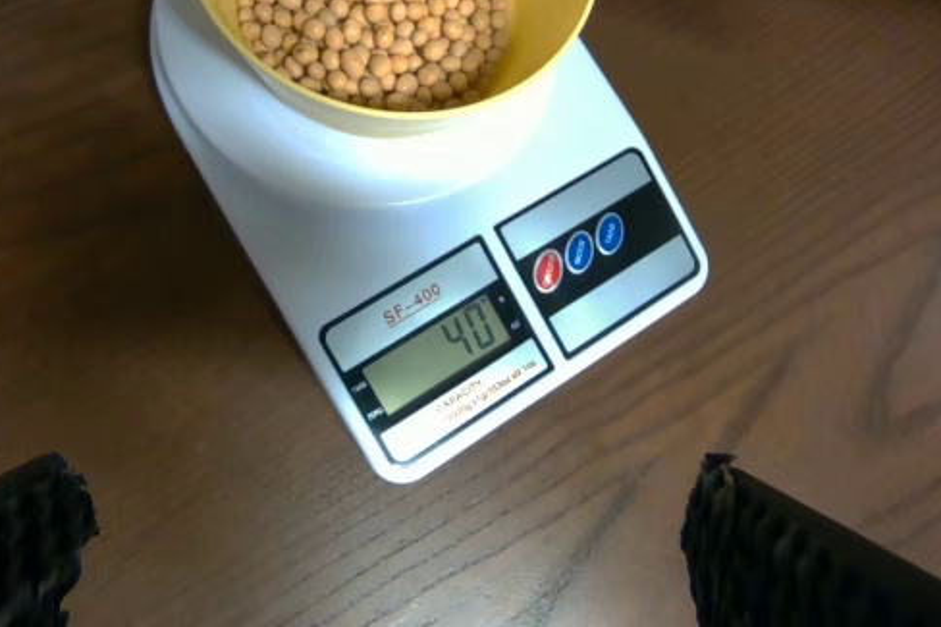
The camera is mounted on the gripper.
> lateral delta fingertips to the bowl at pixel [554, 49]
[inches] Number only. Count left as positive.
-1.8
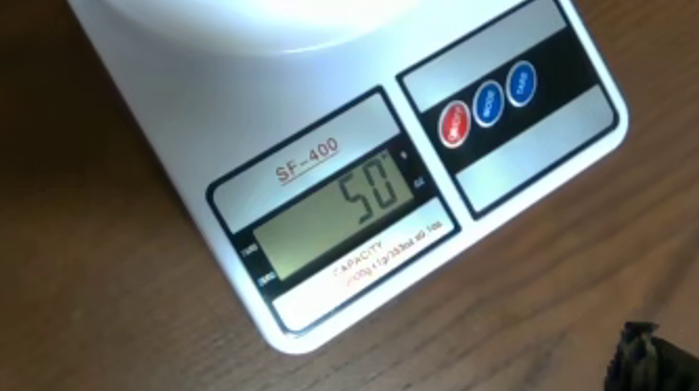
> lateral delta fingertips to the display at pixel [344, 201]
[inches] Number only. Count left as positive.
-0.7
